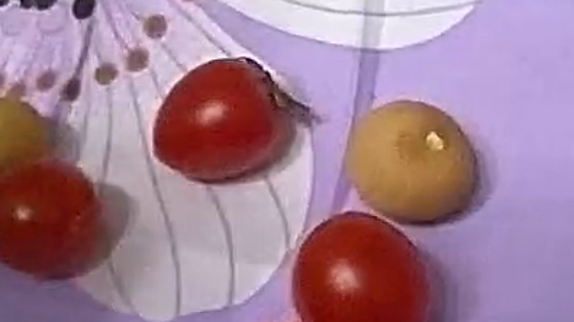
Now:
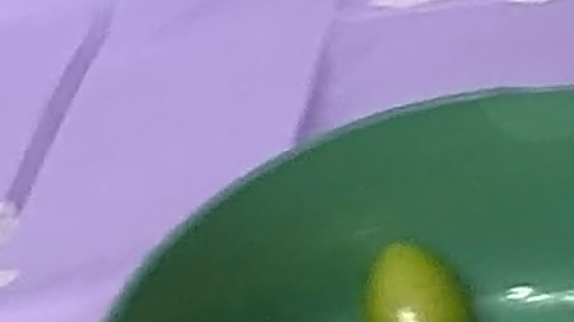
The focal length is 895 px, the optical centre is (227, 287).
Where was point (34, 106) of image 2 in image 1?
out of view
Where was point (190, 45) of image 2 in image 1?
out of view
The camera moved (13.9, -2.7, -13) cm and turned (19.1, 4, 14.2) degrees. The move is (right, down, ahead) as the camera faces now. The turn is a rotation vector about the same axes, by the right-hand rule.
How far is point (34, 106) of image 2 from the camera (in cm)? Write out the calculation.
Match in image 1: out of view, so can't triangulate
Depth ≈ 53.2 cm
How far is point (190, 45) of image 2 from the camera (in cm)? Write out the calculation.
Match in image 1: out of view, so can't triangulate
Depth ≈ 53.6 cm
